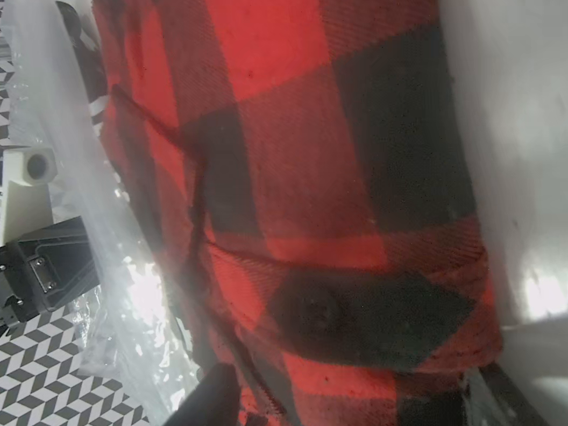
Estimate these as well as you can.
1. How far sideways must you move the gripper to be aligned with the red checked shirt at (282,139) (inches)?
For the red checked shirt at (282,139): 0.4 inches left.
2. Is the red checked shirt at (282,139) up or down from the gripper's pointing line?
In the gripper frame, the vertical direction toward the red checked shirt at (282,139) is up.
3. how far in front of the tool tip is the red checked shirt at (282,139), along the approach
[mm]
Something like 22 millimeters.
